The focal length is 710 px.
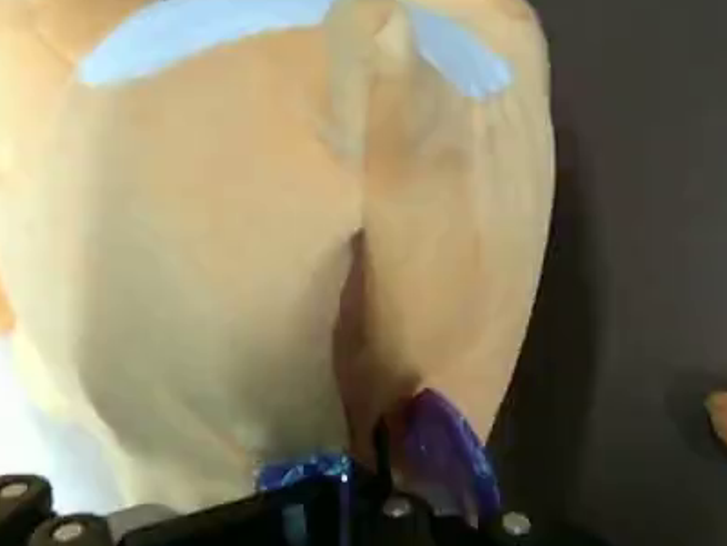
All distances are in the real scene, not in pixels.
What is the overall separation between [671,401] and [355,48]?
27.5 cm

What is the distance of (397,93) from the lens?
0.123 meters

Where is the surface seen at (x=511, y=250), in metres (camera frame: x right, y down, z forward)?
(0.032, -0.005, 0.151)

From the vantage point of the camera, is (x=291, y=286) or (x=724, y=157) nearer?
(x=291, y=286)

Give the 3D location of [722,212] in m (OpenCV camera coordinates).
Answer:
(0.151, -0.025, 0.287)

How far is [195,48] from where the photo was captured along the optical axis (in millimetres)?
124

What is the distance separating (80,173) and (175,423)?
49mm

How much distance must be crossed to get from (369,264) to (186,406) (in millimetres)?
43

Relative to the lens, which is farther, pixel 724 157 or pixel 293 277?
pixel 724 157

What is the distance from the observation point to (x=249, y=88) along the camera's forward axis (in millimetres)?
122

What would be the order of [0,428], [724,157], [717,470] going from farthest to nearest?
[717,470], [724,157], [0,428]

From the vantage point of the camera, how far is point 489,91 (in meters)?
0.142

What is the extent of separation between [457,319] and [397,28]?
0.193 feet

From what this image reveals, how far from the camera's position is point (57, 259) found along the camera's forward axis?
0.131 meters

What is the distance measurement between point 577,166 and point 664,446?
15.3 centimetres

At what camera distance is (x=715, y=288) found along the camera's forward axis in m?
0.303

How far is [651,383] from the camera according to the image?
0.328 metres

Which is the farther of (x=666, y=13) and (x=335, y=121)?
(x=666, y=13)

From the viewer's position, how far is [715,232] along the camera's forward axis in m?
0.291

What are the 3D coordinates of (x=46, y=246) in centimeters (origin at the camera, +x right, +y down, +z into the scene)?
(-5.8, -0.5, 13.2)

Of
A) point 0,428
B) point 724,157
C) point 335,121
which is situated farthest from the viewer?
point 724,157

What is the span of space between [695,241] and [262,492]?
0.789 feet

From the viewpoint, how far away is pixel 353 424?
142 millimetres
